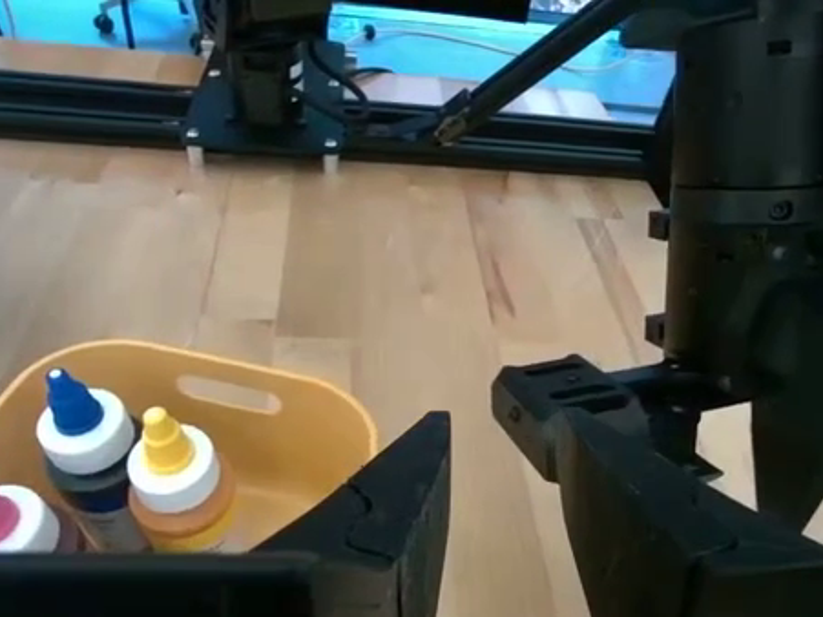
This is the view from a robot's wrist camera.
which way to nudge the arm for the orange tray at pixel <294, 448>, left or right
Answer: Left
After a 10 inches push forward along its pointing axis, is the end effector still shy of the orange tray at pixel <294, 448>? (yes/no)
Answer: No
